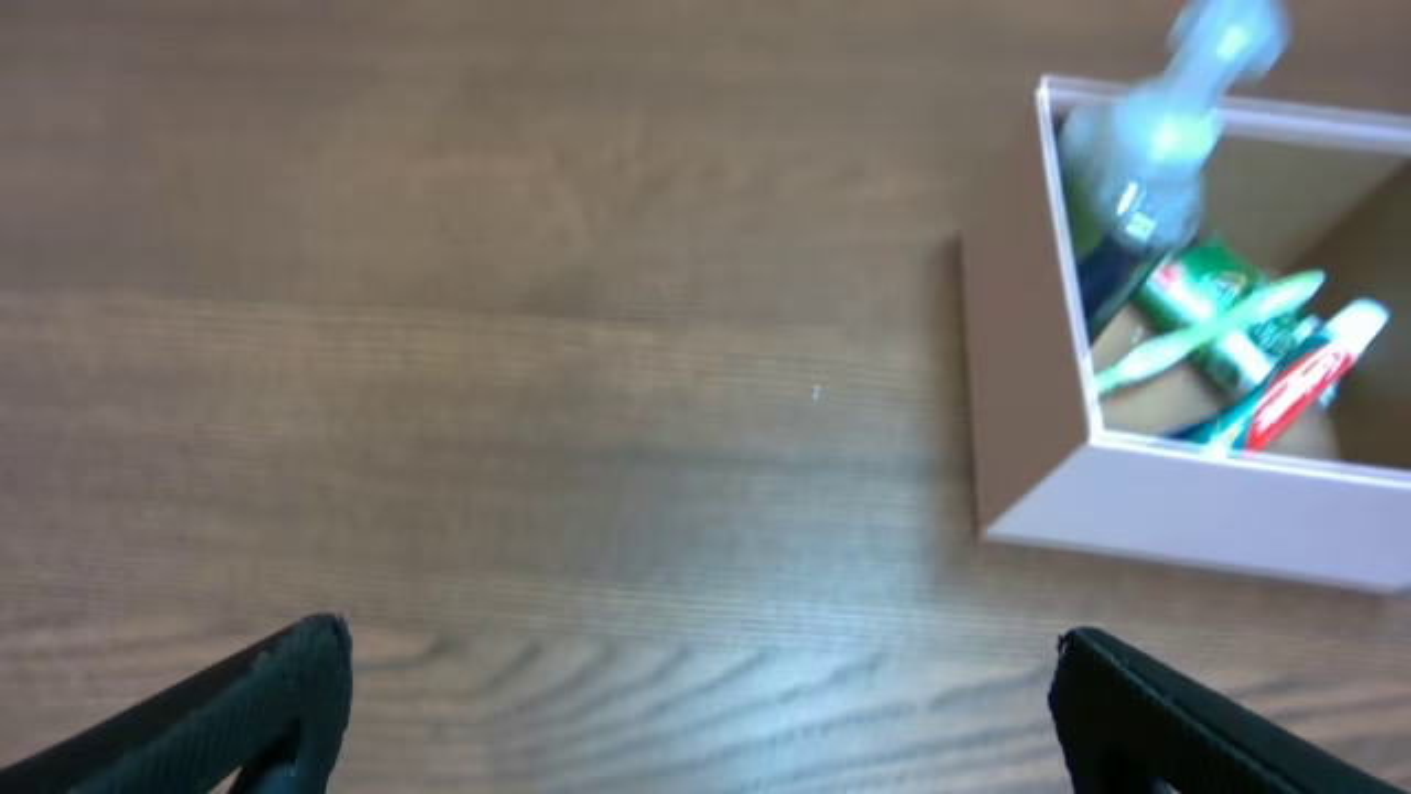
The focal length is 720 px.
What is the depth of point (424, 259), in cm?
38.9
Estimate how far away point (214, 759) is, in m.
0.070
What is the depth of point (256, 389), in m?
0.345
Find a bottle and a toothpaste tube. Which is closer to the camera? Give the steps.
Bottle: pixel (1138, 142), depth ≈ 27.6 cm
Toothpaste tube: pixel (1246, 426), depth ≈ 33.0 cm
Compare the depths: 27.6 < 33.0
Answer: bottle
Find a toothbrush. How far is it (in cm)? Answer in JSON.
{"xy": [1275, 298], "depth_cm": 35.6}
